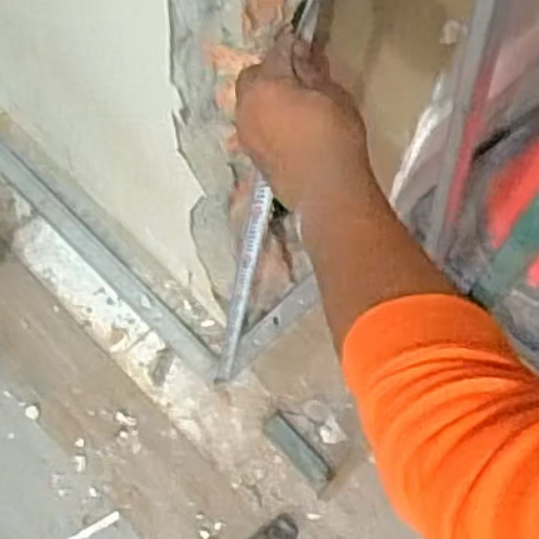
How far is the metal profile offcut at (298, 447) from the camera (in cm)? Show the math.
Edge pixels: (267, 416), (329, 484)
Physical span ~ 14.2 cm
Span in the image = sqrt((329 - 267)**2 + (484 - 416)**2) = 92 px
Focal length ~ 790 px
Depth = focal length * physical span / span in the image = 790 * 14.2 / 92 = 121.9 cm
